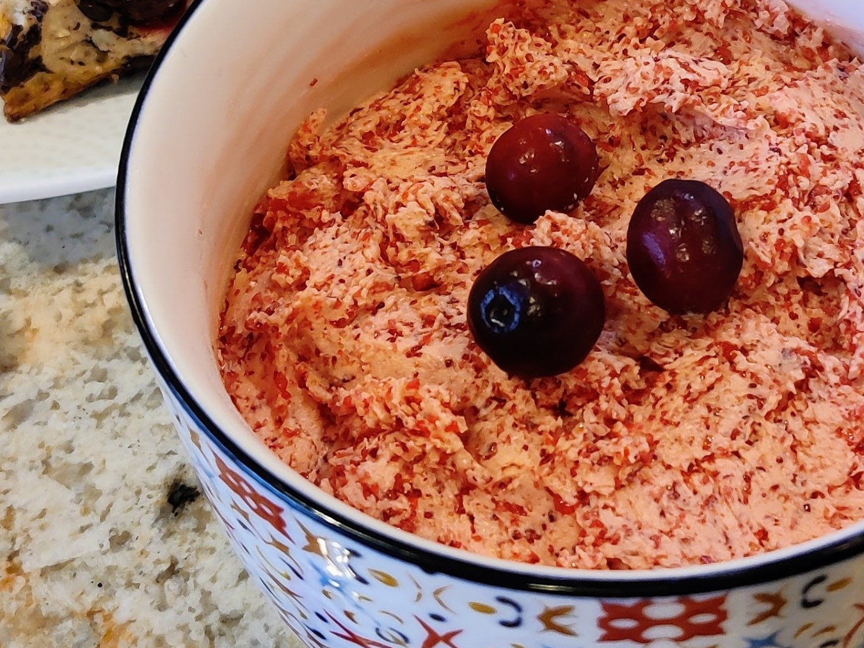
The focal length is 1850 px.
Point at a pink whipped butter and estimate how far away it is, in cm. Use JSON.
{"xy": [656, 391], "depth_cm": 22.1}
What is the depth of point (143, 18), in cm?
31.6
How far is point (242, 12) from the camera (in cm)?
22.7
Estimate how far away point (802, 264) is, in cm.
23.0
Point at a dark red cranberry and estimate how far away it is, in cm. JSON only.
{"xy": [536, 311], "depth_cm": 21.6}
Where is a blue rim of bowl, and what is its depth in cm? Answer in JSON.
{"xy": [688, 575], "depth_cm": 17.8}
